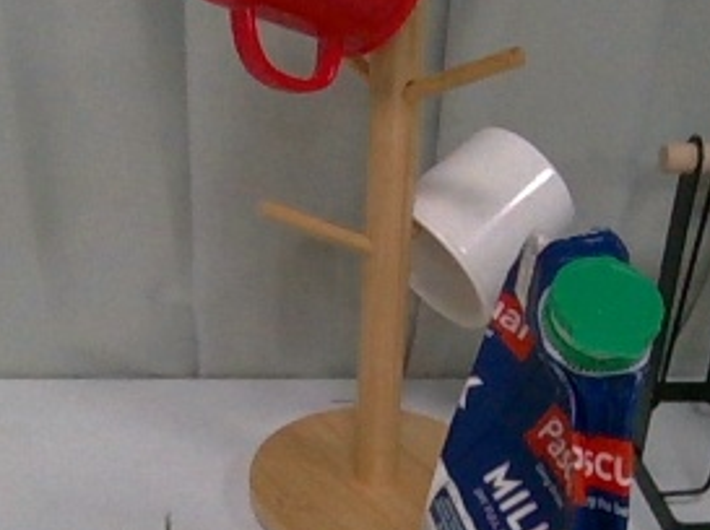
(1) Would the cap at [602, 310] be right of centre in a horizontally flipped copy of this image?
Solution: no
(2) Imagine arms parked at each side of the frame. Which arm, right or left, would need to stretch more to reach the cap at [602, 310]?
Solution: left
